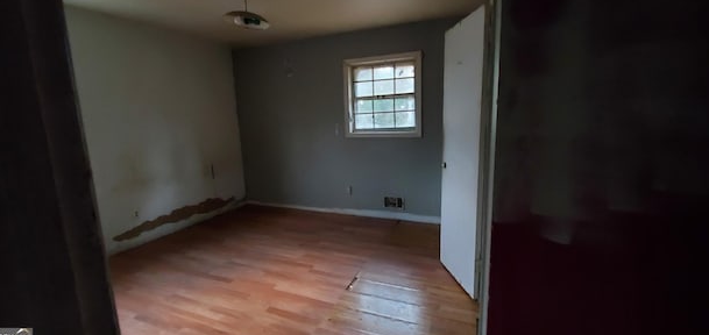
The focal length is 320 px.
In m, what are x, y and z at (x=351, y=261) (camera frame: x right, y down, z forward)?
(-0.03, 0.81, 2.76)

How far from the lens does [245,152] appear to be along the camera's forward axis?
4.53m

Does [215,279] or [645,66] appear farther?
[215,279]

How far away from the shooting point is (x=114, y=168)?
2999 millimetres

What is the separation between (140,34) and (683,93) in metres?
3.93

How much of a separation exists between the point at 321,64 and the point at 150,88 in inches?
73.1

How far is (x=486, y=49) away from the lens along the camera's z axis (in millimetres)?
1732

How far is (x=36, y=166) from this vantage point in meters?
0.33

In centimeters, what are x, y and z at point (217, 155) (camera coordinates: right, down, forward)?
(-180, -16, 413)

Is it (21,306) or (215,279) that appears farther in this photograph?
(215,279)

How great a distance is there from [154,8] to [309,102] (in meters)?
1.80

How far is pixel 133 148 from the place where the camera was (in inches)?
124

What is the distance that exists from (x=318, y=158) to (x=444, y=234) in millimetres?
2043

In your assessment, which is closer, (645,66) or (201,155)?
(645,66)

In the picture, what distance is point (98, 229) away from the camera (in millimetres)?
410

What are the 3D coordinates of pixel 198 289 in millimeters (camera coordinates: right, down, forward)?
(-1160, 902, 2345)

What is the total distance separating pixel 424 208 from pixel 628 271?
2889 millimetres

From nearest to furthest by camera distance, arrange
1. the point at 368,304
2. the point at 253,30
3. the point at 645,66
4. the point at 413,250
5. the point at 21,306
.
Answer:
the point at 21,306 < the point at 645,66 < the point at 368,304 < the point at 413,250 < the point at 253,30

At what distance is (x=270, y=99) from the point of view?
420cm

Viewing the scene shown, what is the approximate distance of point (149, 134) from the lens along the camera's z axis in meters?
3.30

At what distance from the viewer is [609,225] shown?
804 mm

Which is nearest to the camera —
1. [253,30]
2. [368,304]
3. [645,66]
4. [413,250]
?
[645,66]

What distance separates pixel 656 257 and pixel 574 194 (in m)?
0.22
